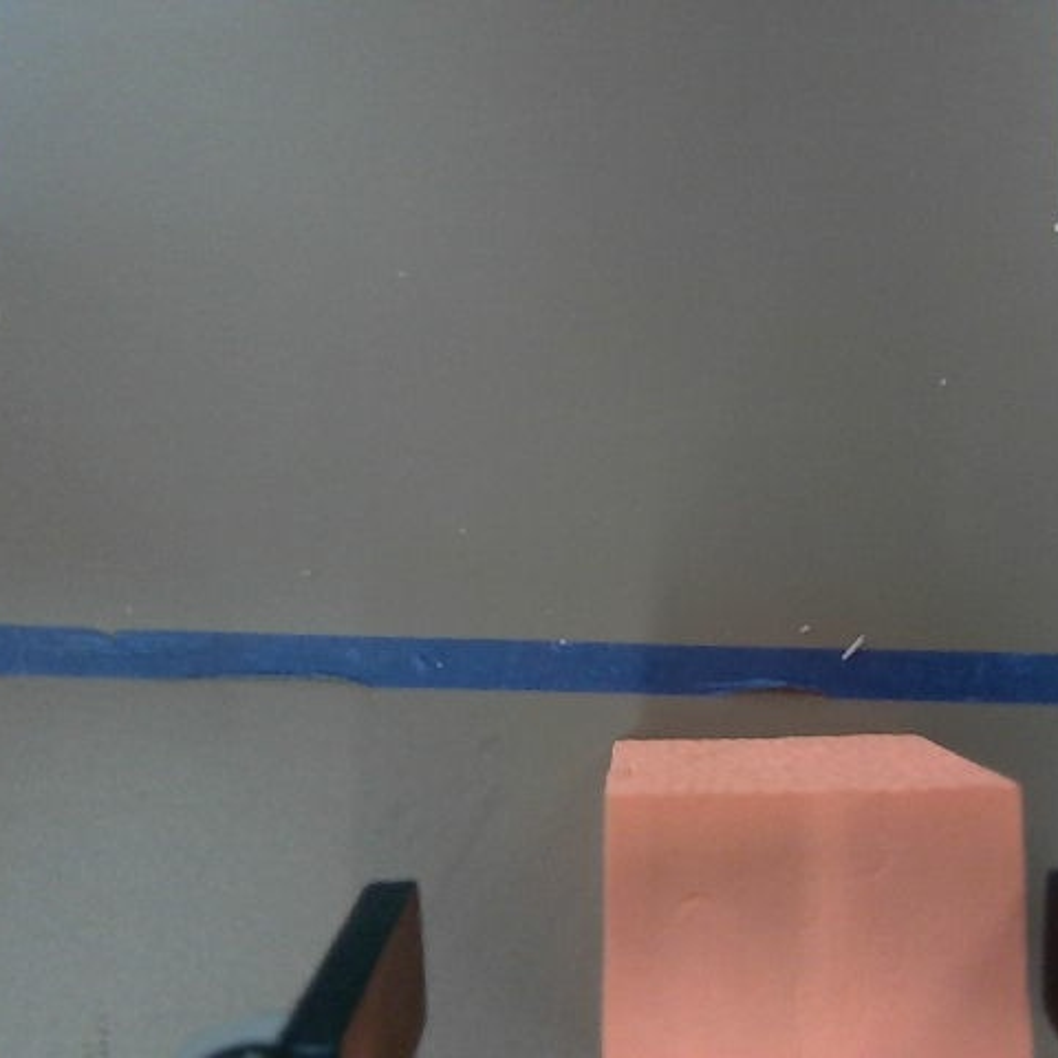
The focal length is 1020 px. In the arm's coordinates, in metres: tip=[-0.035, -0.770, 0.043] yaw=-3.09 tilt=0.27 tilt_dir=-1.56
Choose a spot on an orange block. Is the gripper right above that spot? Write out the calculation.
Orange block: at (814, 893)
Going straight down, the gripper lands at: (726, 901)
Gap right in the picture ≈ 0.009 m
Gap up in the picture ≈ 0.006 m
Picture right, in the arm's axes = (cos(yaw), sin(yaw)) = (cos(-3.09), sin(-3.09)) = (-0.999, -0.052)
Picture up, in the arm's axes = (-sin(yaw), cos(yaw)) = (0.052, -0.999)
Move = gap right × picture right + gap up × picture up = 0.009 × (-0.999, -0.052) + 0.006 × (0.052, -0.999) = (-0.009, -0.006) m
Goal = tip + move = (-0.035, -0.770) + (-0.009, -0.006) = (-0.044, -0.776) m
Length of the move = √((-0.009)² + (-0.006)²) = 0.011 m
Lined up (within 0.02 m)? 0.011 < 0.02, so yes
